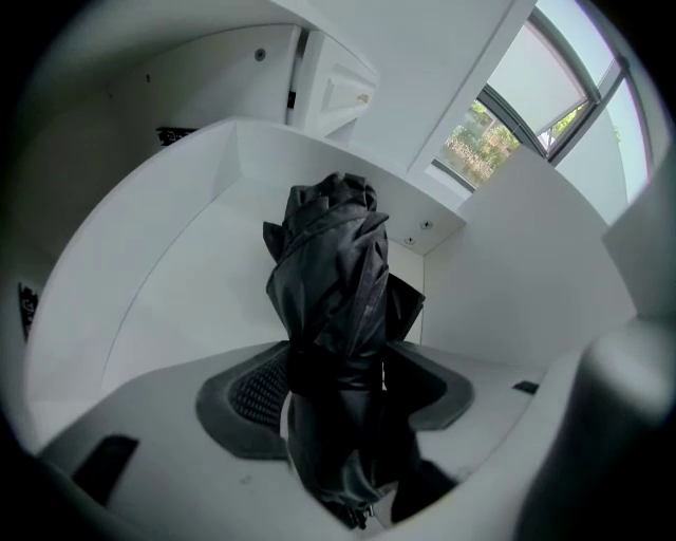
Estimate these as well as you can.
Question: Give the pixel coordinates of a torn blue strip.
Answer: Not visible

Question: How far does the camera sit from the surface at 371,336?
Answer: 9.1 cm

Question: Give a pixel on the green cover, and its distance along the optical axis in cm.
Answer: Green cover not found

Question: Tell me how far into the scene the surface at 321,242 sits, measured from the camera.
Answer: 9.4 cm

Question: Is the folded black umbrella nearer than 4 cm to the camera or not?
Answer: No

